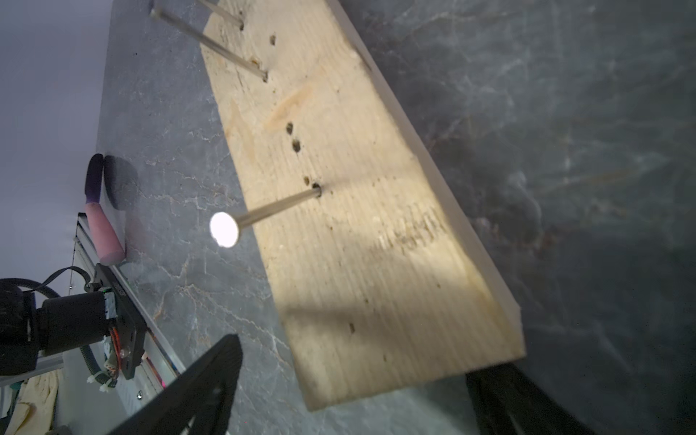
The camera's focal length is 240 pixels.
Operator: Distance, please: fingertips to the pale tan board @ 400,310. [centimeters]
Robot: 2.8 cm
